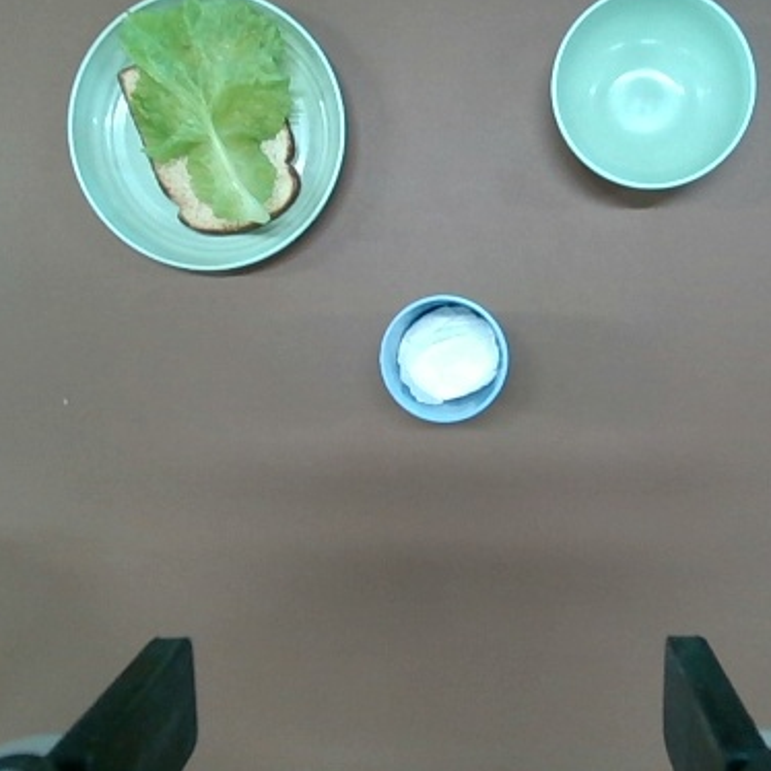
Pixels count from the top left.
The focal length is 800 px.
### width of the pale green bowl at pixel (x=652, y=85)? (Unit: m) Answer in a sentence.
The pale green bowl at pixel (x=652, y=85) is approximately 0.13 metres in width.

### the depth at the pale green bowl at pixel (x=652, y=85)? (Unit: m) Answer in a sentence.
In this image, the depth of the pale green bowl at pixel (x=652, y=85) is roughly 0.57 metres.

